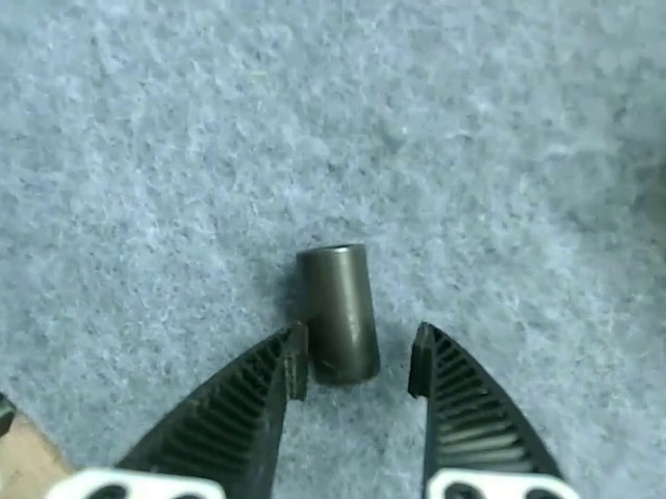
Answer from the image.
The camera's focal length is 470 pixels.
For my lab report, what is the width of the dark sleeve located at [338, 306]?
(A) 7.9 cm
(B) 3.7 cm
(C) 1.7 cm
C
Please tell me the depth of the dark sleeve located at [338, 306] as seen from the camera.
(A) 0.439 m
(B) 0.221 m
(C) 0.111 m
C
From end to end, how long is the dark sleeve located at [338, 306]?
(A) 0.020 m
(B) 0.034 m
B
